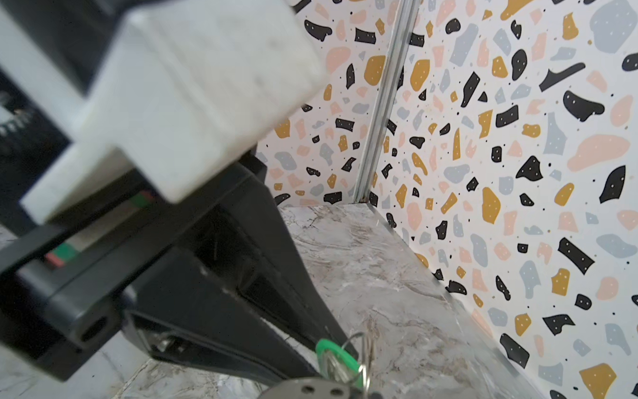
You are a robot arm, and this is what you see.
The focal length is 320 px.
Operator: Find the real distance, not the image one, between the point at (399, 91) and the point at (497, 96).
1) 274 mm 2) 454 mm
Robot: 1)
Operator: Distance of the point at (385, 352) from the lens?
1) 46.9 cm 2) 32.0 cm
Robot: 1)
